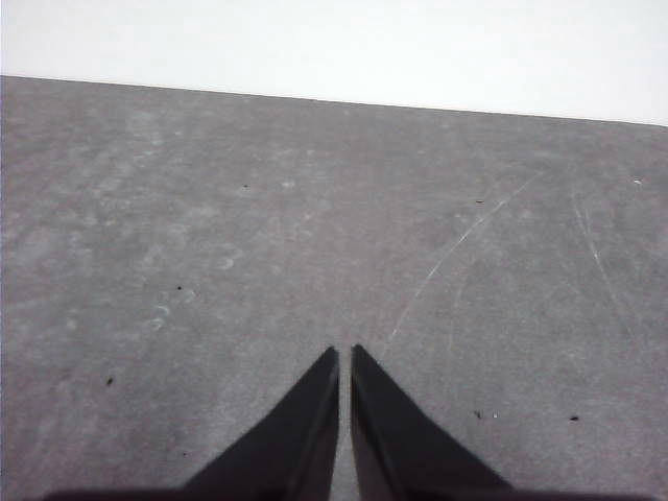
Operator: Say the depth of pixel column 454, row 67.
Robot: 63.3 centimetres
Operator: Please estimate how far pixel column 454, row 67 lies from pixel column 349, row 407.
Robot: 52.6 centimetres
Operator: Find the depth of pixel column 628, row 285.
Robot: 35.7 centimetres
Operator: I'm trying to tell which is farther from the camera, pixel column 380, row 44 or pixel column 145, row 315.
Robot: Pixel column 380, row 44
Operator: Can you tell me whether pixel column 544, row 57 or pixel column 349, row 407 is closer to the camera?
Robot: Pixel column 349, row 407
